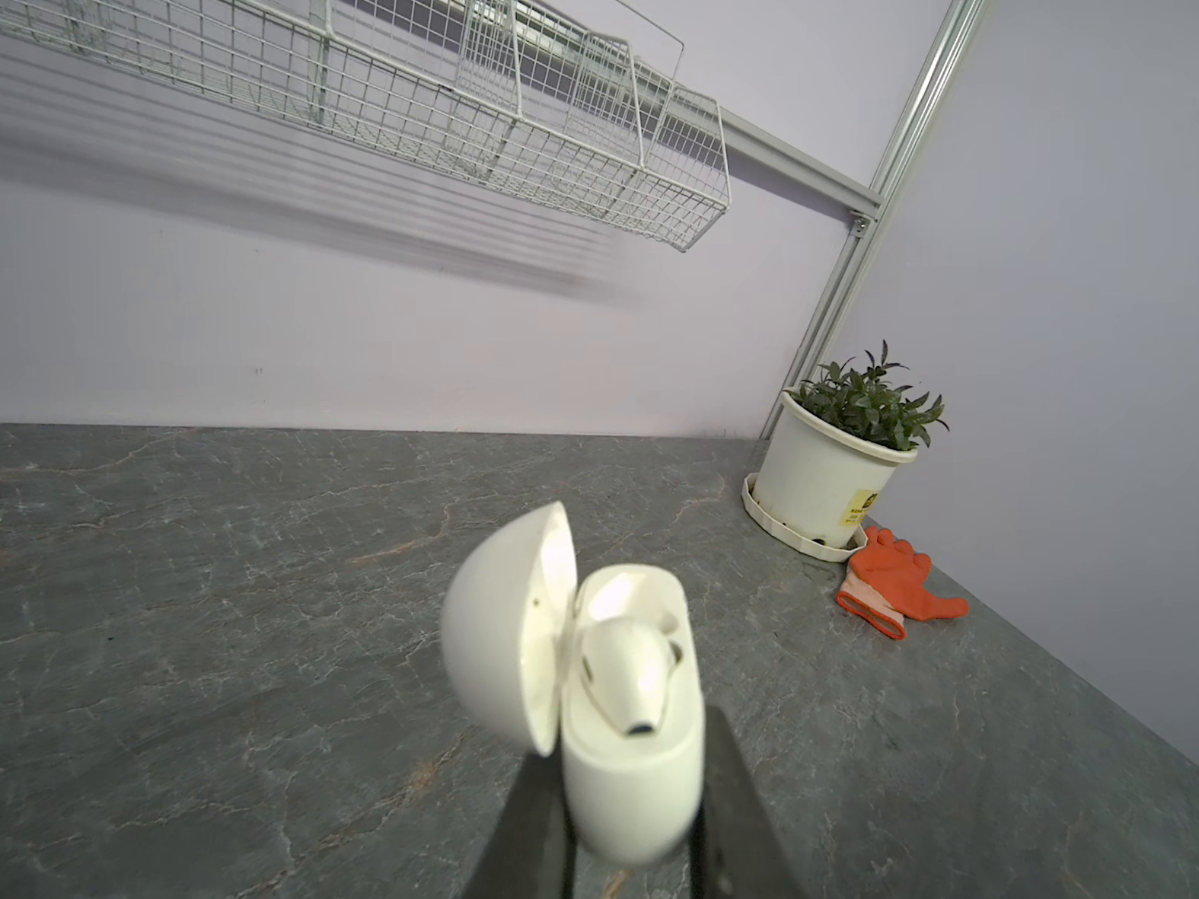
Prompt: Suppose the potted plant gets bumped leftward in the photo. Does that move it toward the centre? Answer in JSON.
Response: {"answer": "yes"}

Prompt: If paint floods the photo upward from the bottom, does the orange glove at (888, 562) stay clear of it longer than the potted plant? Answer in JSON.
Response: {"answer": "no"}

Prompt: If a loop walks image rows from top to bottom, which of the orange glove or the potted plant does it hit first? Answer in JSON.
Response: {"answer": "the potted plant"}

